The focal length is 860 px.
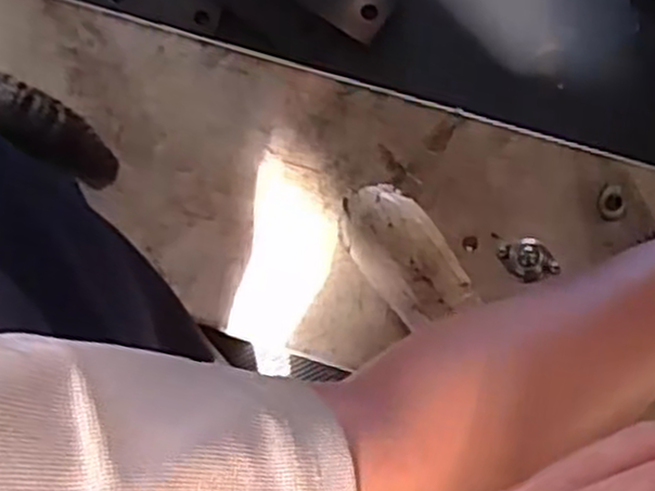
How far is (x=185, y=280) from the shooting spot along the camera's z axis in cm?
67.1

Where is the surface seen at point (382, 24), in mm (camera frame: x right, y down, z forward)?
(46, -169, 696)

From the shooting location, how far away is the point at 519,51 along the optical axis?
2.220 feet

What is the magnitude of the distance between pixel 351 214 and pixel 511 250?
0.12 metres

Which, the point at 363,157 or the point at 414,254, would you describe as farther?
the point at 363,157

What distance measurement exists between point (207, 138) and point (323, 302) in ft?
0.50

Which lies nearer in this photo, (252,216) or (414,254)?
(414,254)

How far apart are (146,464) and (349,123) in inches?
18.37

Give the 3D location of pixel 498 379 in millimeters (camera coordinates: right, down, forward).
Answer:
(64, 50, 313)

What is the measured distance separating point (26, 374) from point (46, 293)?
231 mm

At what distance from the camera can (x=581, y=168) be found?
0.62m

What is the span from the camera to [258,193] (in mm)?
672

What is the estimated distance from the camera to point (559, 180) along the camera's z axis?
24.52 inches

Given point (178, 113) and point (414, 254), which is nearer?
point (414, 254)

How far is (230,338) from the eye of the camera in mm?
678

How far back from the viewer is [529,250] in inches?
23.67

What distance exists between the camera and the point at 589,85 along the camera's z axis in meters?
0.66

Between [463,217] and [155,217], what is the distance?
23.4 cm

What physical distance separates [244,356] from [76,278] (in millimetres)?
206

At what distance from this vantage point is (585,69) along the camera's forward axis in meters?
0.66

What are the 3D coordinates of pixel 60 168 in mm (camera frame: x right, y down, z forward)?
(-190, -52, 693)
